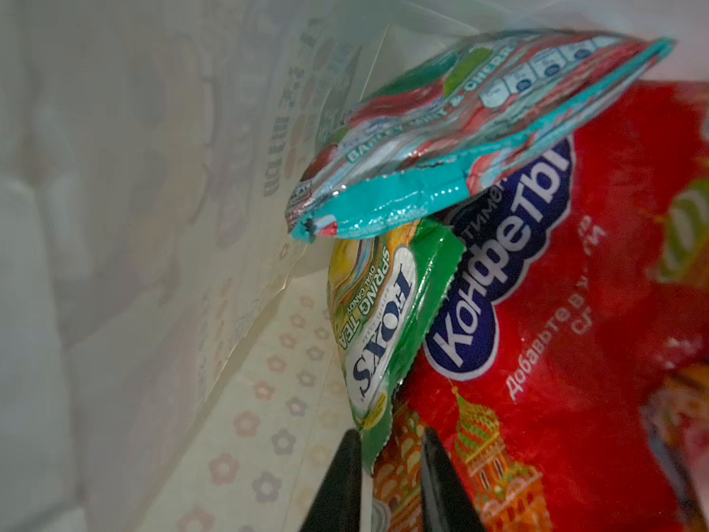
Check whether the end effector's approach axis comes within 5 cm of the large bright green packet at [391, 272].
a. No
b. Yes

b

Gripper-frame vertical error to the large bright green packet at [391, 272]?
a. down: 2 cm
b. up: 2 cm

b

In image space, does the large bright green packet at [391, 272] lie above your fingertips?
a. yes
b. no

a

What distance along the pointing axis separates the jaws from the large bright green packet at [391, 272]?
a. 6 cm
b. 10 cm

a

